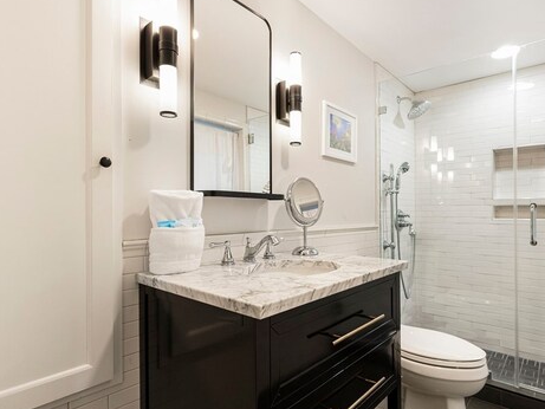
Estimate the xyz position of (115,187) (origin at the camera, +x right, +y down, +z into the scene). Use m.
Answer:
(-0.48, -0.05, 1.06)

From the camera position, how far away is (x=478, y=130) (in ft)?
8.46

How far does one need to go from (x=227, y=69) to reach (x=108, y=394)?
128cm

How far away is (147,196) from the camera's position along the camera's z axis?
1.15 meters

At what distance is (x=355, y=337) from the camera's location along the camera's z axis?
3.24ft

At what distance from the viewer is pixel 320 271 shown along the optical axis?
1362 millimetres

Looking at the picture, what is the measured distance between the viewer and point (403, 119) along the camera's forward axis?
2769 millimetres

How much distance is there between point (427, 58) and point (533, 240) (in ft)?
5.31

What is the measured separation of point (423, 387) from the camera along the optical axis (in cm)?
150

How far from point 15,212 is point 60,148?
0.20 metres

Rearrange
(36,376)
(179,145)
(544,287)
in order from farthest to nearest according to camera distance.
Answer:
(544,287) > (179,145) > (36,376)

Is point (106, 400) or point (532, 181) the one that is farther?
point (532, 181)

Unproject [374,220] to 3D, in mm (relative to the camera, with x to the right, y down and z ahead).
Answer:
(781, 123, 2379)

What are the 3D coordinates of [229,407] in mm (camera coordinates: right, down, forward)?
(-99, 492, 775)

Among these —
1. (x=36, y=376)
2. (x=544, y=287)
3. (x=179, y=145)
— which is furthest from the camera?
(x=544, y=287)

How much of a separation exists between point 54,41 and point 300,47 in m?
1.23

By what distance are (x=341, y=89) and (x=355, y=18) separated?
0.41 m

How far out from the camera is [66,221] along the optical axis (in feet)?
3.18

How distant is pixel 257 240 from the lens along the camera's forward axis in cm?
150

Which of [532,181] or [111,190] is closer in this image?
[111,190]

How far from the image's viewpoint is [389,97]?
265 centimetres

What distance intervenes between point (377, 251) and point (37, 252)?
2.05 meters

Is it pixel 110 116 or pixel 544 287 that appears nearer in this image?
pixel 110 116
